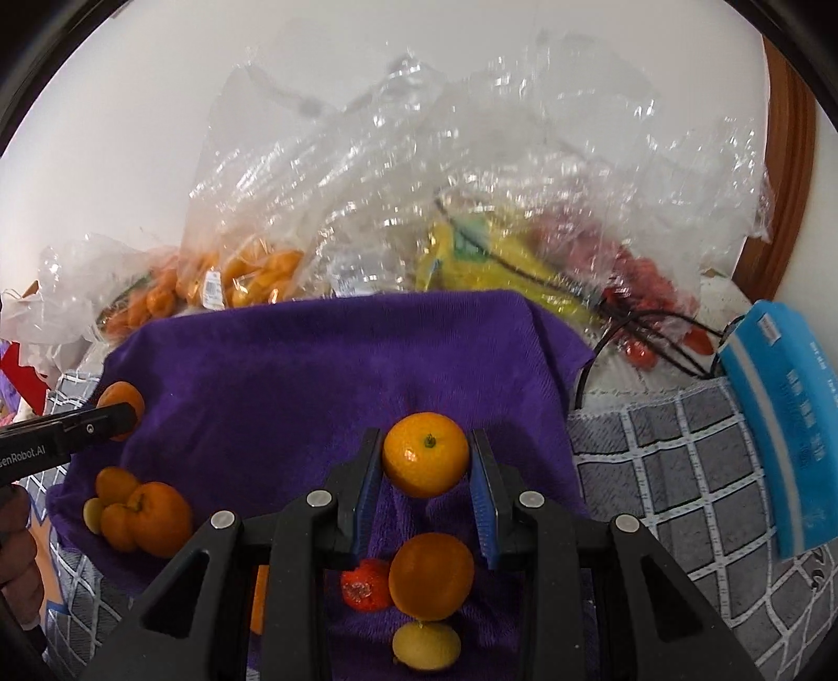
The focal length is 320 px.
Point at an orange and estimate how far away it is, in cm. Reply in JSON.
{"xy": [426, 448], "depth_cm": 10.2}
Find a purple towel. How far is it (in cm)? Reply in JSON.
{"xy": [257, 398], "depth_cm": 19.4}
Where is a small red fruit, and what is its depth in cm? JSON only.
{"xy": [365, 587], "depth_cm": 9.9}
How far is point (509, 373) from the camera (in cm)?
16.6
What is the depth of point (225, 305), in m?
0.247
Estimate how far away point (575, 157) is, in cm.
14.8
